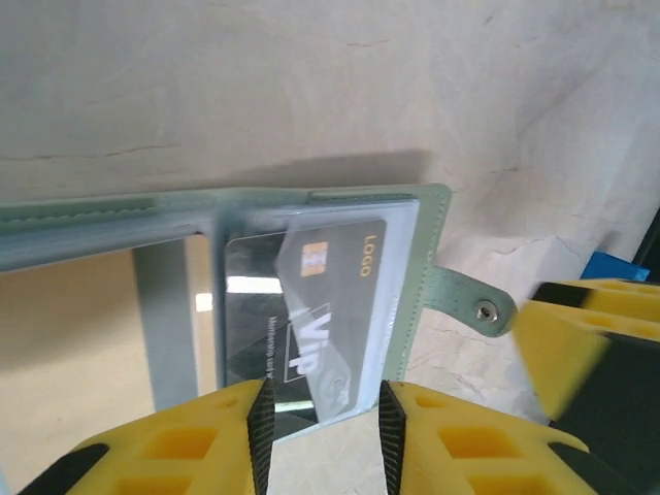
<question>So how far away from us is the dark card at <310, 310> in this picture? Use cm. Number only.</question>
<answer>13.3</answer>
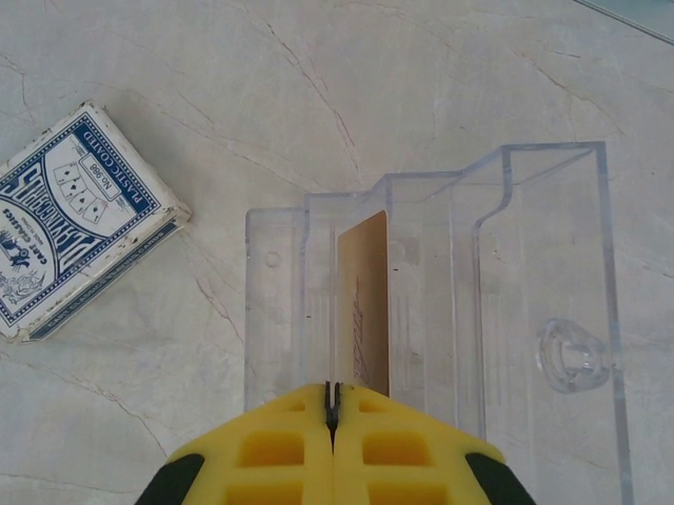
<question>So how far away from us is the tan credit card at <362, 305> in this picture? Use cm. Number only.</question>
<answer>13.3</answer>
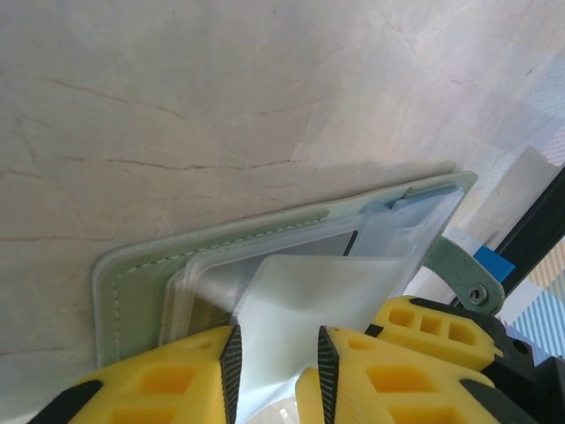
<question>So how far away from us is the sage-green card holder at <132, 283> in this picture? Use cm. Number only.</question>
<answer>6.8</answer>
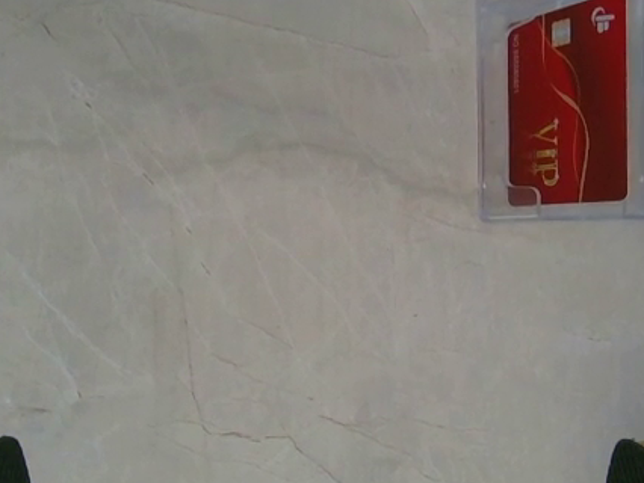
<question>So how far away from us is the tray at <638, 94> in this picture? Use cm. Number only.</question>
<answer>24.8</answer>
